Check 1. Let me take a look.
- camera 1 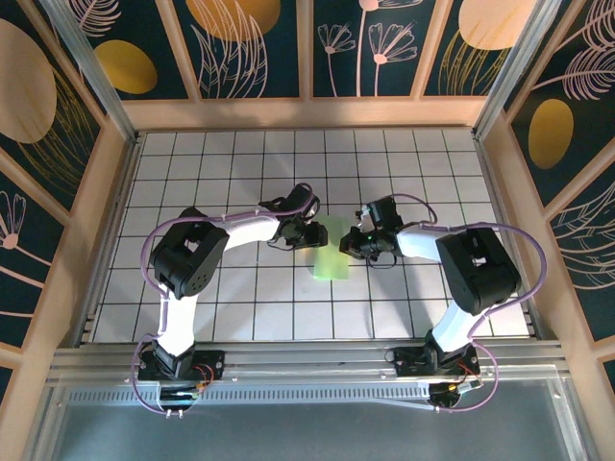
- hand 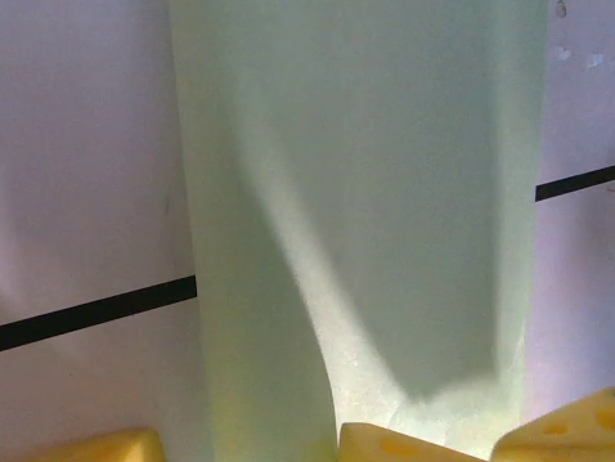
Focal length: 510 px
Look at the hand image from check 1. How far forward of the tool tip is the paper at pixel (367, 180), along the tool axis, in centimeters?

2.7 centimeters.

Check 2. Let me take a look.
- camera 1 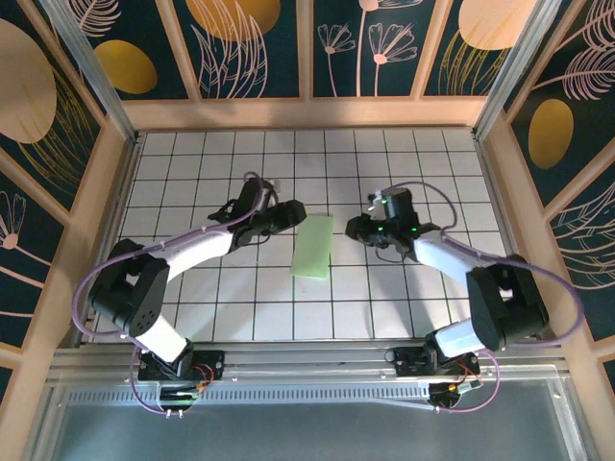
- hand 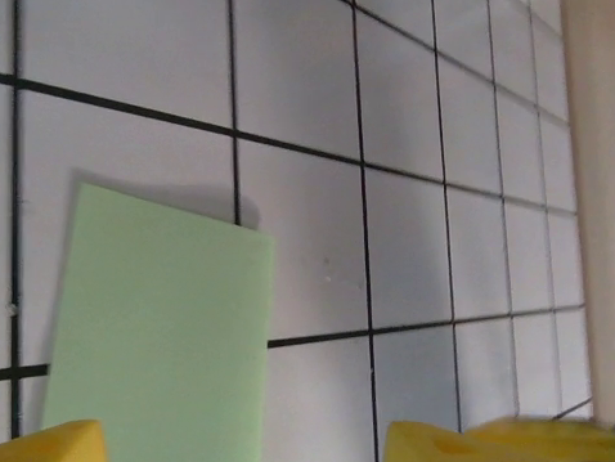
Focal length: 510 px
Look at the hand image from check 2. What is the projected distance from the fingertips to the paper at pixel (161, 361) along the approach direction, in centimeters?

9.7 centimeters.

